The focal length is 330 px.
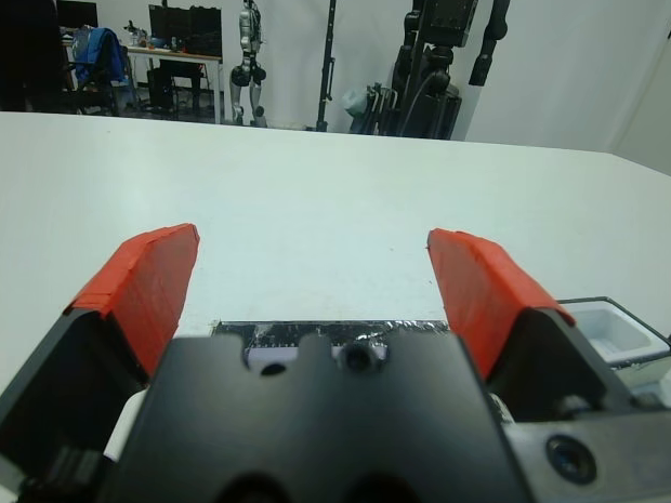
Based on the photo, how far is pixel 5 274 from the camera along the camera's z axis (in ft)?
0.609

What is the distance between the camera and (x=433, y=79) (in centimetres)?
151.3

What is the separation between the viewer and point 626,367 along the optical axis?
15.7cm

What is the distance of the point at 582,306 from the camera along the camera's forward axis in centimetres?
18.9

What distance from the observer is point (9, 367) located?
13.2cm

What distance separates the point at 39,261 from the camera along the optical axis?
20.1cm

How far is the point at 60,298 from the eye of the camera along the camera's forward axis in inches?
6.91
